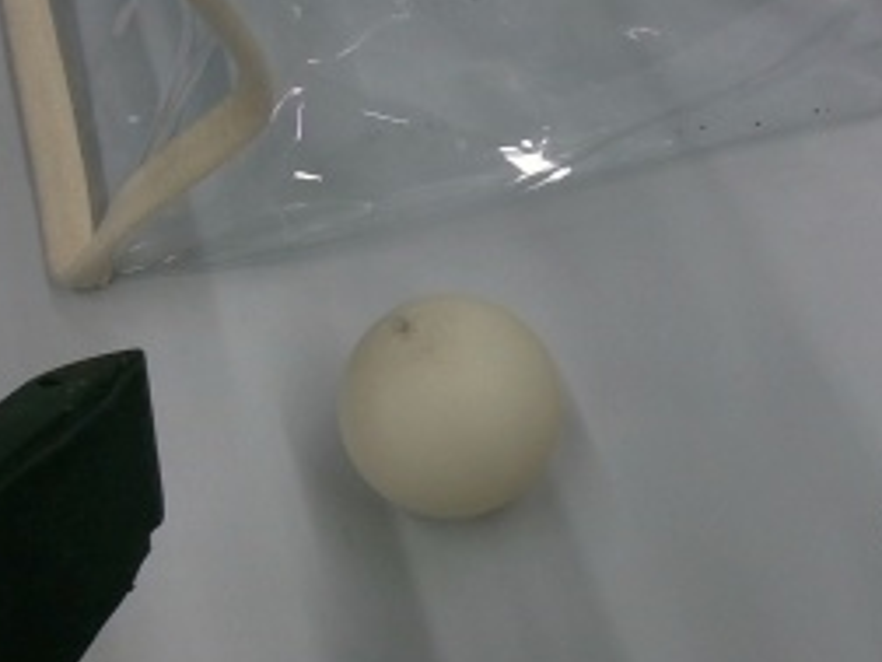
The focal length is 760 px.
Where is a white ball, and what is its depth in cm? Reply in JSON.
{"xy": [449, 404], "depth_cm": 12.0}
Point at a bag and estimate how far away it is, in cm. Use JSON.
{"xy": [306, 78], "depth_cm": 19.5}
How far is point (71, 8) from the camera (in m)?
0.196
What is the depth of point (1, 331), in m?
0.161
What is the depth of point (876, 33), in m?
0.216
